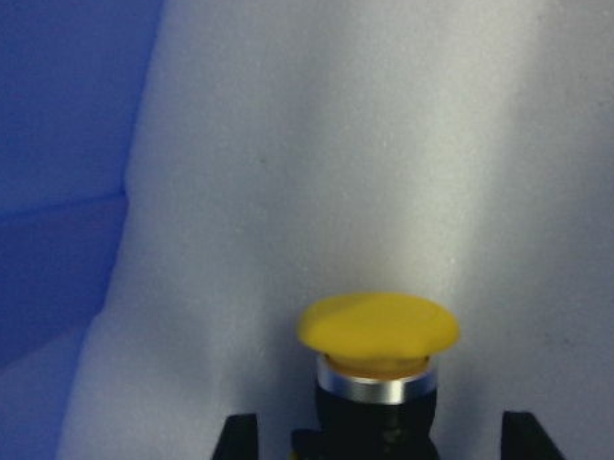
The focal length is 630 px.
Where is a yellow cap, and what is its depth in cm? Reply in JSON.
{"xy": [373, 334], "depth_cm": 14.6}
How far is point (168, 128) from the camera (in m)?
0.165
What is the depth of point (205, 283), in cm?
17.0
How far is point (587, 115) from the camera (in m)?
0.168
